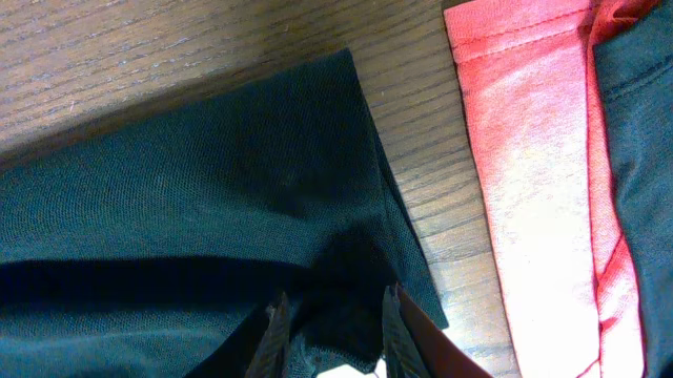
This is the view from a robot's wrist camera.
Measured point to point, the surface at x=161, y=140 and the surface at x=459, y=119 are 11 cm apart.
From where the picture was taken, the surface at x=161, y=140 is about 11 cm away.
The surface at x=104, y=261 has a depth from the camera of 13 cm.
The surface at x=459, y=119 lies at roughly 13 cm from the camera.
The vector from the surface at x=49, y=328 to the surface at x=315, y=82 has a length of 13 cm.
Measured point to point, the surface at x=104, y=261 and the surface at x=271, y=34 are 11 cm apart.
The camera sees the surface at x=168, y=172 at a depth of 11 cm.
